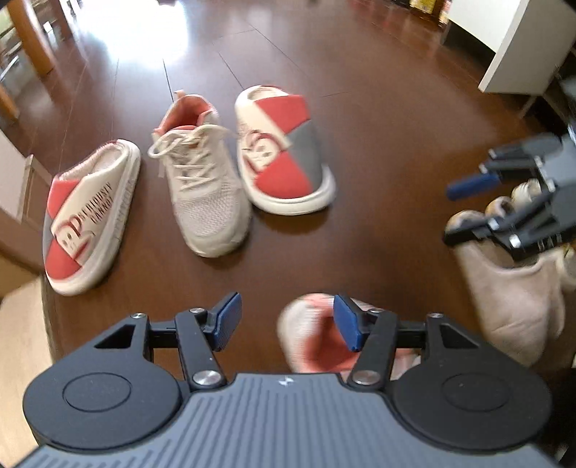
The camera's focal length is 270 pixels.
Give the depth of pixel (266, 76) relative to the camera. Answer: Estimated at 53.2 centimeters.
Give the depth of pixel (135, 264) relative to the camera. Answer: Estimated at 34.5 centimeters.
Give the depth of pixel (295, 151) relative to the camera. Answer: Estimated at 34.0 centimeters.
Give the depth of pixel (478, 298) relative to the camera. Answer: Estimated at 31.0 centimeters.
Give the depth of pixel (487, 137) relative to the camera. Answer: Estimated at 48.5 centimeters.
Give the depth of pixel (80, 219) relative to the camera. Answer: Estimated at 29.5 centimeters.
